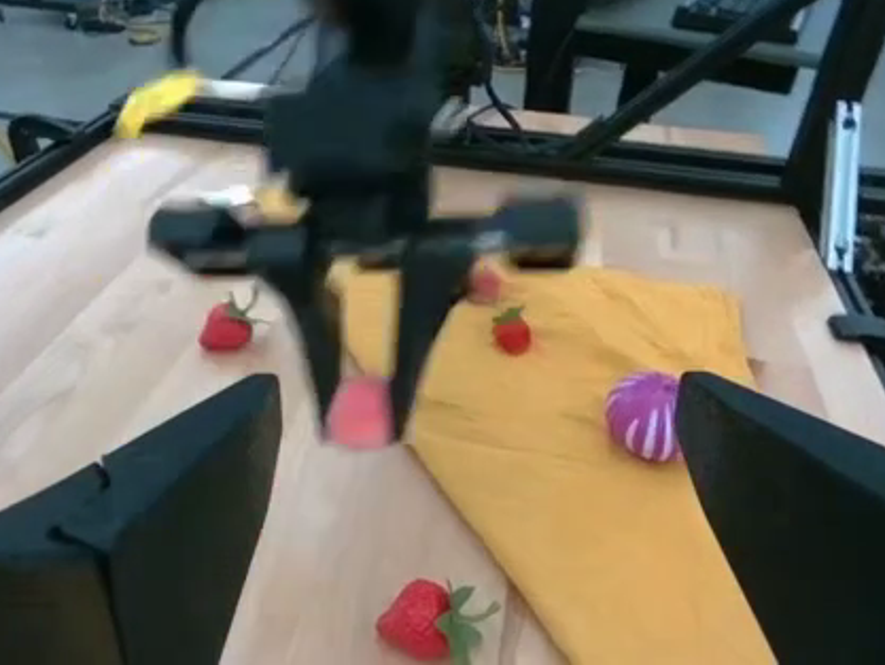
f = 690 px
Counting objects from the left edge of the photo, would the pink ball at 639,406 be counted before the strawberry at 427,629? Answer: no
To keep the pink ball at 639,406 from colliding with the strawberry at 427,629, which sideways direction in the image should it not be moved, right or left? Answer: left
